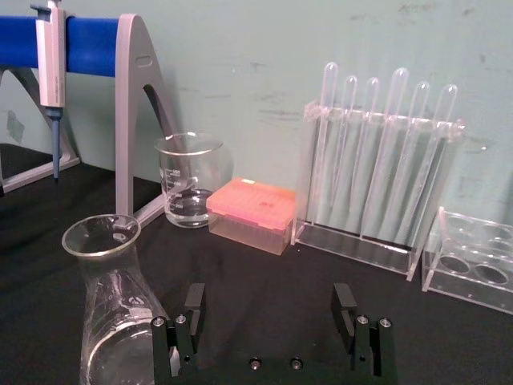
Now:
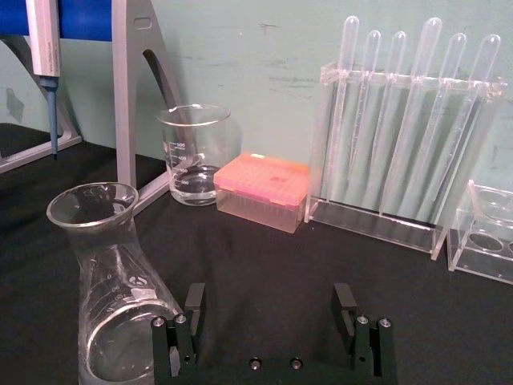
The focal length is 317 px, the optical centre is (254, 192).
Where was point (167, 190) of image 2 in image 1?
[162, 212]
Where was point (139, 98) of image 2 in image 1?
[137, 124]
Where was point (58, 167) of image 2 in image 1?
[56, 188]
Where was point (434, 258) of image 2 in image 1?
[409, 279]
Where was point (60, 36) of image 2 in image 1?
[66, 70]
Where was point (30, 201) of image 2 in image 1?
[30, 222]
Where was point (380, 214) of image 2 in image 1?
[361, 237]
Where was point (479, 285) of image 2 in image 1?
[449, 304]
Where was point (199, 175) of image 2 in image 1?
[193, 198]
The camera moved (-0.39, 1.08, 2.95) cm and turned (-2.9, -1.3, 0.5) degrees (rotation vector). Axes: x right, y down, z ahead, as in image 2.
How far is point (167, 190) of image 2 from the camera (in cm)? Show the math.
In image 1: (162, 212)
Lens distortion: small
Without the rotation = (162, 212) rotated by (2.9, 1.3, -0.5) degrees = (170, 197)
Shift in y = 197 - 190 = 7 px, too small to triangulate
Estimated depth: about 46.4 cm
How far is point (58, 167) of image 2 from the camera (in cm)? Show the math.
In image 1: (56, 188)
Lens distortion: small
Without the rotation = (56, 188) rotated by (2.9, 1.3, -0.5) degrees = (65, 174)
Shift in x = 65 - 58 = 7 px, too small to triangulate
Estimated depth: about 53.2 cm
